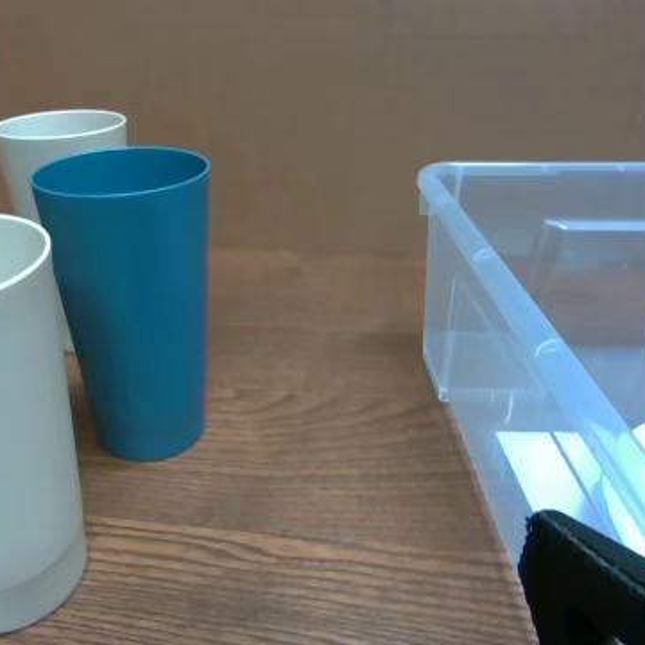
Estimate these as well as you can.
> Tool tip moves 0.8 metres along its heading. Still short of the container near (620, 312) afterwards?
No
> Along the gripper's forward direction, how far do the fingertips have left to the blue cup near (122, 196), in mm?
183
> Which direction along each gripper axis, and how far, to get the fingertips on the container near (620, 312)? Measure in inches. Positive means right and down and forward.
10.9, 4.2, 12.3
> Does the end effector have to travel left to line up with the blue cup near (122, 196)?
Yes
